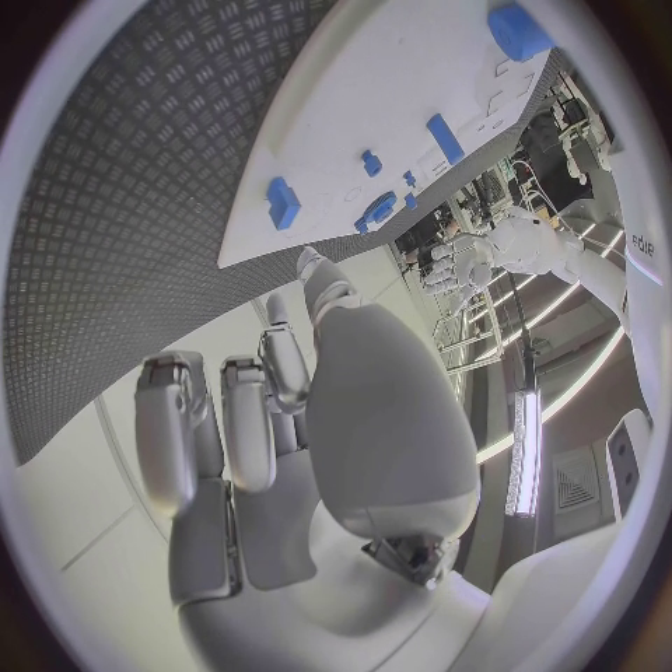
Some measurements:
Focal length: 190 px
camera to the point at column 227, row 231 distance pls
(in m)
The distance from the camera to the point at column 227, row 231 is 0.124m.

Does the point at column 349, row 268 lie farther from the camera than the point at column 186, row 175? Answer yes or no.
Yes.

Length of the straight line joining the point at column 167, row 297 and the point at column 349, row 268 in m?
Measured in 3D, the distance from the point at column 167, row 297 to the point at column 349, row 268 is 1.156m.

